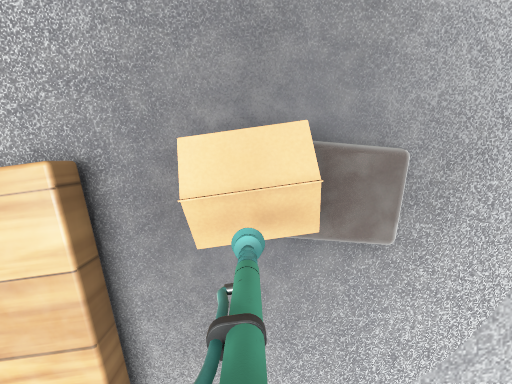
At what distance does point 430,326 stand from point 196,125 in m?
0.589

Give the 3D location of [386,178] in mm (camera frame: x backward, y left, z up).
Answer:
(-382, -216, 22)

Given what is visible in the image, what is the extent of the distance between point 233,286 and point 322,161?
0.283m

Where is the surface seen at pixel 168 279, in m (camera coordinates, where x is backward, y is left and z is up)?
(-0.431, 0.163, -0.163)

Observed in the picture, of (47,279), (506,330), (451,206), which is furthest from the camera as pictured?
(506,330)

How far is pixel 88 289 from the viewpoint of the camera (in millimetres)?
372

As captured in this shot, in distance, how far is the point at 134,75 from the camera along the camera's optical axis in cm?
37.8

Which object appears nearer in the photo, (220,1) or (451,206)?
(220,1)

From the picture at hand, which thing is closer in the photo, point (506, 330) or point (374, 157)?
point (374, 157)

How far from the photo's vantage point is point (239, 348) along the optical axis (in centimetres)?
9.1

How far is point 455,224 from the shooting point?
42.7 centimetres

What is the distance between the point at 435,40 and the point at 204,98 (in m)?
0.393

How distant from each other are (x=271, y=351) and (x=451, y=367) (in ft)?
1.218

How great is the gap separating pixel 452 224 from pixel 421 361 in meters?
0.288

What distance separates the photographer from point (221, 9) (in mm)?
367

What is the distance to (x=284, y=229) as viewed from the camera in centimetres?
32.6

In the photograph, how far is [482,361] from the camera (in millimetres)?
471

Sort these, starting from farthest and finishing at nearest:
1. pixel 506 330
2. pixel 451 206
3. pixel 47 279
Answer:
1. pixel 506 330
2. pixel 451 206
3. pixel 47 279

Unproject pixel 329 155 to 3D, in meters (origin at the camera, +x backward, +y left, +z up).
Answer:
(-0.374, -0.119, 0.059)

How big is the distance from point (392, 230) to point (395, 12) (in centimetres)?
35.6

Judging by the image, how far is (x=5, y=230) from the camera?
0.340m

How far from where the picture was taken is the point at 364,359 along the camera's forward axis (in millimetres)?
465

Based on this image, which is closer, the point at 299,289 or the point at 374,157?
the point at 374,157
